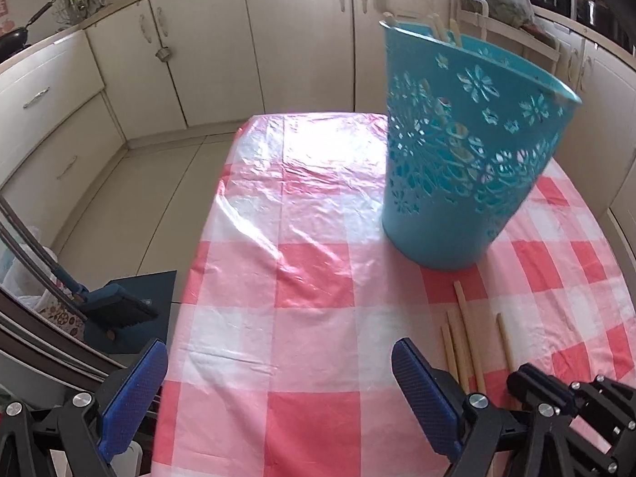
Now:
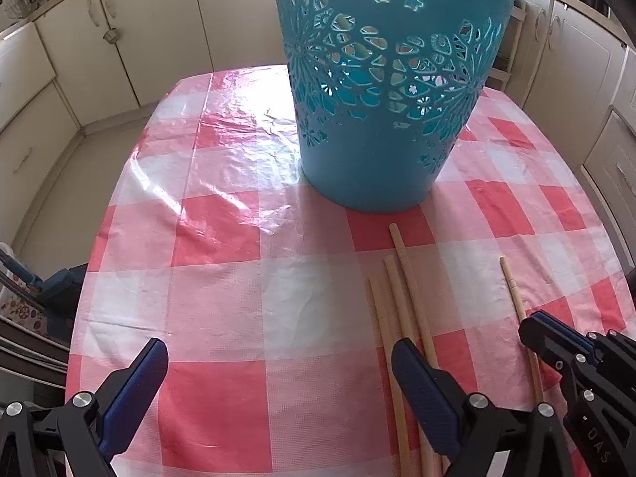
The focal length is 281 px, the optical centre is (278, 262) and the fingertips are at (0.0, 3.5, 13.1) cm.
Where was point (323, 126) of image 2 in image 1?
[418, 201]
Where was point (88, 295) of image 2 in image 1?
[186, 326]
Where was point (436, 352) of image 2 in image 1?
[485, 386]
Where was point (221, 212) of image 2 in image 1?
[316, 260]
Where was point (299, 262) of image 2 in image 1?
[385, 311]
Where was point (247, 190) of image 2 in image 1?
[338, 242]
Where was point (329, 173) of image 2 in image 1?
[411, 235]
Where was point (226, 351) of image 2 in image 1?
[327, 383]
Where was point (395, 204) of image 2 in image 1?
[459, 264]
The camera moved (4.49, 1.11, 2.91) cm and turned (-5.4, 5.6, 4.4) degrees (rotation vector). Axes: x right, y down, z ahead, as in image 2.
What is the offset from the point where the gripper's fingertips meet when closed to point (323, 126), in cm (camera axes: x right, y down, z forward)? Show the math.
Same point in image 1: (418, 201)
Lens distortion: too large to triangulate
Depth by eye ≈ 13.2 cm
Right of the camera ≈ 2.3 cm
Down from the camera ≈ -7.0 cm
Offset = (right, down, depth) - fingertips = (2.3, -7.0, 13.2) - (0.0, 3.5, 13.1) = (2.3, -10.5, 0.1) cm
Between the fingers? no
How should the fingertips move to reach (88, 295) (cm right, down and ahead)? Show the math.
Same point in image 1: (186, 326)
Lens distortion: too large to triangulate
Depth by eye ≈ 15.2 cm
Right of the camera ≈ -12.4 cm
Down from the camera ≈ 2.2 cm
Offset = (right, down, depth) - fingertips = (-12.4, 2.2, 15.2) - (0.0, 3.5, 13.1) = (-12.4, -1.3, 2.1) cm
Between the fingers? no
